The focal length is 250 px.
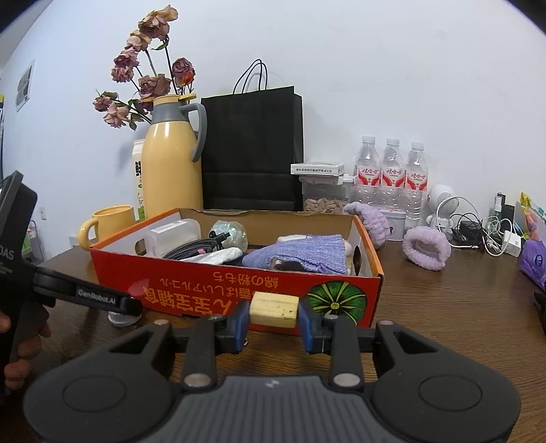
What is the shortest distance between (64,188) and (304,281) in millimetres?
1371

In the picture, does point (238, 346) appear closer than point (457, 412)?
No

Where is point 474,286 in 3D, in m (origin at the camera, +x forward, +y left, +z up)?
(0.301, -0.313, -0.064)

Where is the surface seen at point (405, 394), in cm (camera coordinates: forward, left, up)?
(4.6, -3.1, -3.5)

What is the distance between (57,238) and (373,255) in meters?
1.644

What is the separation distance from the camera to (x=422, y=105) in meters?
0.493

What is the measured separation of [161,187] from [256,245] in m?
0.237

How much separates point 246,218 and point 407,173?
401mm

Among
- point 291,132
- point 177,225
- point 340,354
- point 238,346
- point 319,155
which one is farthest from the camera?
point 319,155

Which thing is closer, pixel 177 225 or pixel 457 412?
pixel 457 412

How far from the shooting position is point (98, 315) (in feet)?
0.802

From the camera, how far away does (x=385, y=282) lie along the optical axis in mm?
333

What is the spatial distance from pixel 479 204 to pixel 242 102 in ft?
2.247

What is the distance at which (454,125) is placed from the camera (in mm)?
481

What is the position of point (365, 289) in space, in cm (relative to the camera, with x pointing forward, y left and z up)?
(19.9, -7.6, -3.6)

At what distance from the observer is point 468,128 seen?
46.9 centimetres

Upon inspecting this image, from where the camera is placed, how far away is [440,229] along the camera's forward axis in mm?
537

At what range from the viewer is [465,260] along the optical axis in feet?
1.305

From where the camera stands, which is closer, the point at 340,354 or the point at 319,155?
the point at 340,354

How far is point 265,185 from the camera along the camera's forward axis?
0.569 metres

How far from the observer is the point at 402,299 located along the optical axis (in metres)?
0.289

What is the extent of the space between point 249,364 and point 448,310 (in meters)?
0.246

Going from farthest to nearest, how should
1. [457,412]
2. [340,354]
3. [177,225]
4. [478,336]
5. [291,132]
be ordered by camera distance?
[291,132]
[177,225]
[478,336]
[340,354]
[457,412]
